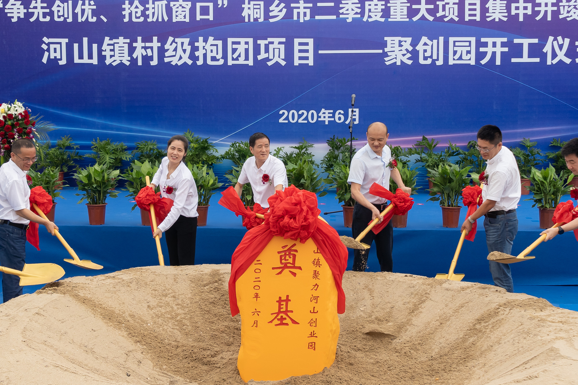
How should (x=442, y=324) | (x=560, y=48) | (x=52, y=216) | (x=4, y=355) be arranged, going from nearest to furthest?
(x=4, y=355), (x=442, y=324), (x=52, y=216), (x=560, y=48)

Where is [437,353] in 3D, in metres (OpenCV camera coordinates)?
(0.79, 0.86, 3.39)

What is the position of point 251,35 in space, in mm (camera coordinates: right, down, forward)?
(-444, -1879, 7761)

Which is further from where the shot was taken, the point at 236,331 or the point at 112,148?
the point at 112,148

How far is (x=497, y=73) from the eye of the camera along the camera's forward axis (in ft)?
25.1

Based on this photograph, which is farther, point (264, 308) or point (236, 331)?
point (236, 331)

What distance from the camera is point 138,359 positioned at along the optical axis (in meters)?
3.32

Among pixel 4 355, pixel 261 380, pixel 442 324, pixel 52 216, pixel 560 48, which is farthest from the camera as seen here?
pixel 560 48

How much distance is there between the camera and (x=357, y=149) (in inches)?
297

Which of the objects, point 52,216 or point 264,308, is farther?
point 52,216

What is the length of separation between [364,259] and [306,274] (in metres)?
1.96

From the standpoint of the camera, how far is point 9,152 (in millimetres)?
6739

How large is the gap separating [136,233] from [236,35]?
3.07m

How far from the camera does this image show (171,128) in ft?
25.8

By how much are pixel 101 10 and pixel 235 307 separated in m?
5.63

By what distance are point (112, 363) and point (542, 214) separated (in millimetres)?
4309

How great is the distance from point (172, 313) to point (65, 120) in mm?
4707

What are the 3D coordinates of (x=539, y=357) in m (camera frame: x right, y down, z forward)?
(1.03, 0.68, 2.63)

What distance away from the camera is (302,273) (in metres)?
3.04

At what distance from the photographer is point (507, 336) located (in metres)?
3.12

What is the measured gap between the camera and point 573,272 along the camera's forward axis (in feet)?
18.5

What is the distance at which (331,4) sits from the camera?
25.1 feet

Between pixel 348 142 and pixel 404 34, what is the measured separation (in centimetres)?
144
